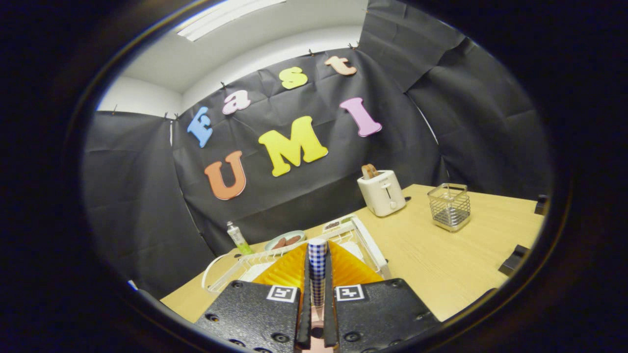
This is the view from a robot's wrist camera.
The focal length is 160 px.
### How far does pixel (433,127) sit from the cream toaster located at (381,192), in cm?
Close to 75.7 cm.

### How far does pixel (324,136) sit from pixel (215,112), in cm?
Close to 83.2 cm.

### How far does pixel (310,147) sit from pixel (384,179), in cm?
Close to 48.7 cm.

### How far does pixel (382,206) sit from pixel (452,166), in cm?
Close to 73.2 cm.

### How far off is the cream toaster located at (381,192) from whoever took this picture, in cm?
Somewhere near 52.8 cm.

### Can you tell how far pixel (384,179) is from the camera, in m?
I'd say 0.527 m.

